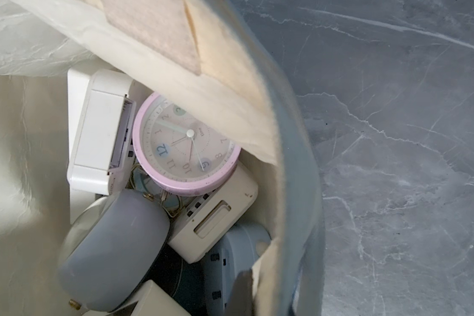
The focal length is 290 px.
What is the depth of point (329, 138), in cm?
32.1
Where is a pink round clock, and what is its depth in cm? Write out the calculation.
Position in the image: (186, 155)
Opposite edges: (133, 123), (224, 181)
Size in the image = √((224 - 133)² + (181 - 123)²) = 108 px
Physical size ≈ 7.9 cm
Distance from the camera = focal length · physical size / size in the image = 290 · 7.9 / 108 = 21.2 cm
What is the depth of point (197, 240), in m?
0.24
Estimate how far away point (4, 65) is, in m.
0.20
